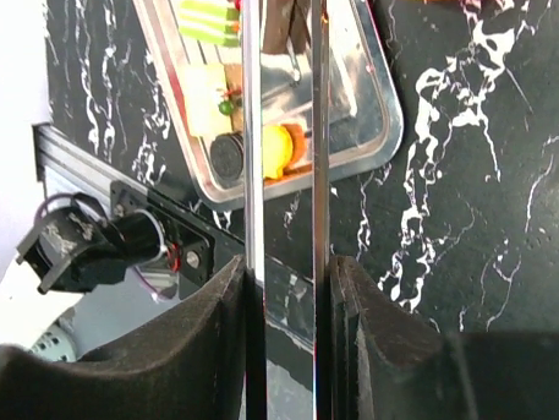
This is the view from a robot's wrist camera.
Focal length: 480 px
Would the spot at 494,120 be farther from the viewpoint than the spot at 206,386?
=> yes
Would the spot at 229,230 be farther from the viewpoint than the spot at 350,314?
=> yes
Would the spot at 168,136 be farther from the viewpoint than the spot at 198,135?
=> yes
Give the 3D distance separating the spot at 494,120 and the spot at 198,135.
=> approx 274 mm
Quick one: depth of the spot at 431,97?
=> About 334 mm.
